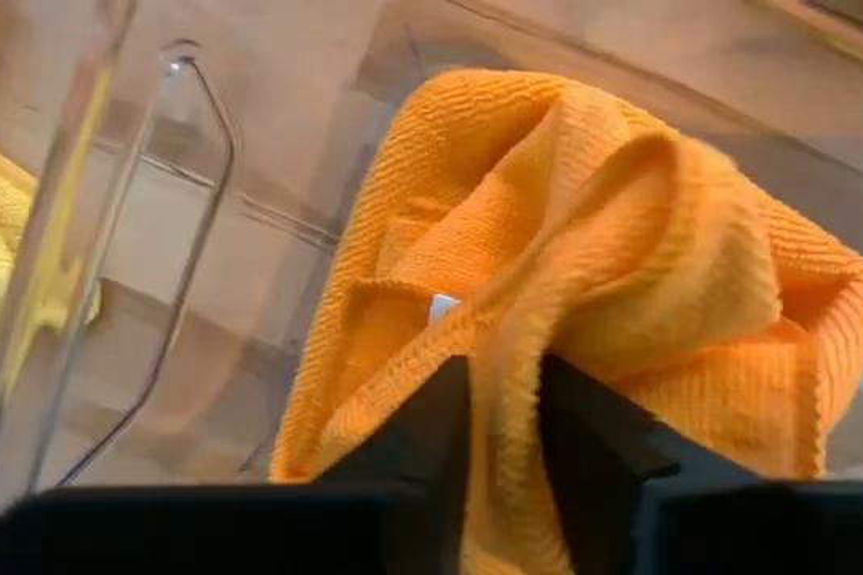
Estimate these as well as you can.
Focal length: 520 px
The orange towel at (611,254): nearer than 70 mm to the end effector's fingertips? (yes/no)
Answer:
Yes.
